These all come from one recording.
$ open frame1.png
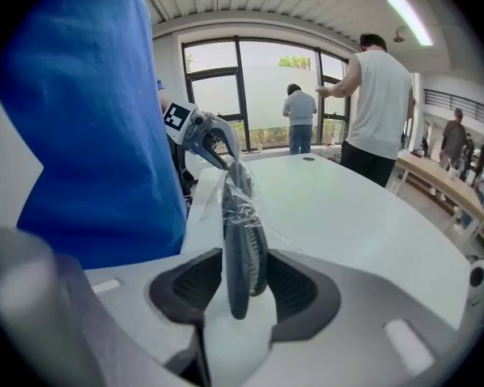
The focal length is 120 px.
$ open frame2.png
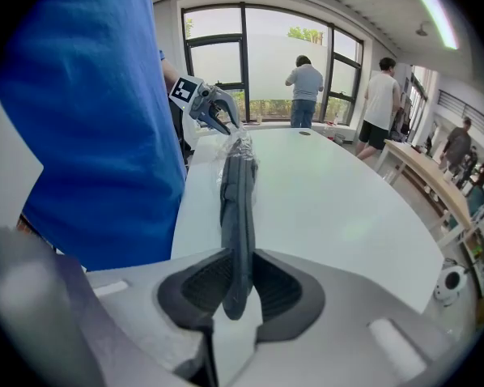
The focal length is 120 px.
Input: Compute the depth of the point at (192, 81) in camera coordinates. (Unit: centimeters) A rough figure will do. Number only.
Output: 21
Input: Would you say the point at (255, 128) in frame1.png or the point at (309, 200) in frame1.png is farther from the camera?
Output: point at (255, 128) in frame1.png
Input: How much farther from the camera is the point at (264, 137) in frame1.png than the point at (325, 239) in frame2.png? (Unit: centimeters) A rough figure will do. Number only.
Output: 207
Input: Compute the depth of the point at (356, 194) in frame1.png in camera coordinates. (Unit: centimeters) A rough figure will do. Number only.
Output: 28
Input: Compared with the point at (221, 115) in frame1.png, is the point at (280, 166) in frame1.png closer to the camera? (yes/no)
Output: yes
